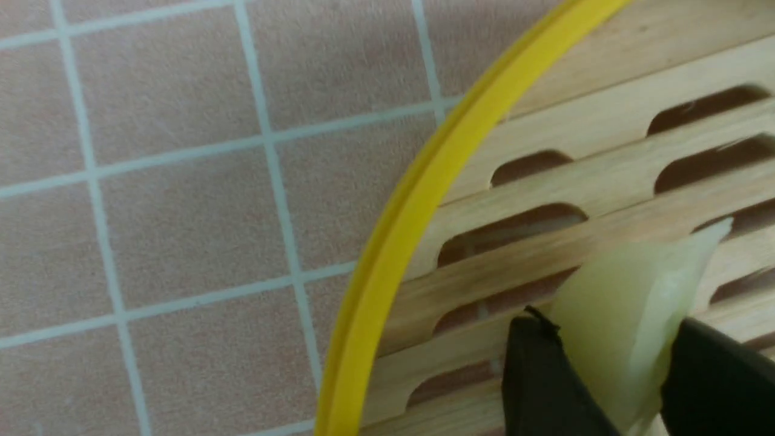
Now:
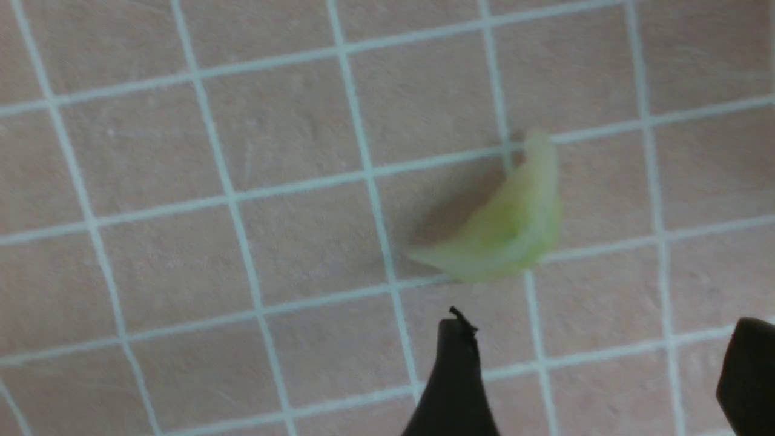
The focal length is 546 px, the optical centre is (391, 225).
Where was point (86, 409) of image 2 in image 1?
out of view
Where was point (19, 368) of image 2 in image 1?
out of view
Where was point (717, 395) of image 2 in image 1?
on the gripper
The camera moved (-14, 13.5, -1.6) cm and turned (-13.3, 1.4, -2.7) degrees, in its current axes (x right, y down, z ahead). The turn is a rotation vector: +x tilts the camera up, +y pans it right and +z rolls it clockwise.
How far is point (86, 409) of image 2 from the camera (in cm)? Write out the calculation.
Same point in image 1: out of view, so can't triangulate
Depth by eye ~ 20.6 cm
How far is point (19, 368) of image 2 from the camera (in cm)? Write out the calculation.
Same point in image 1: out of view, so can't triangulate
Depth by eye ~ 20.3 cm
